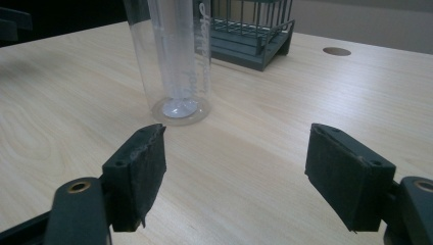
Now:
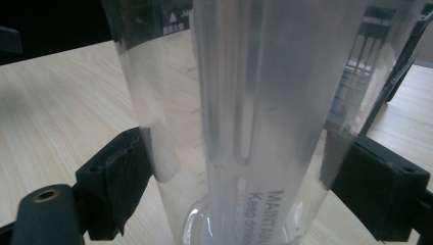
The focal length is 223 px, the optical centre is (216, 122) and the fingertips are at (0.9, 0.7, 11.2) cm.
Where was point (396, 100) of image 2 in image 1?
[291, 53]
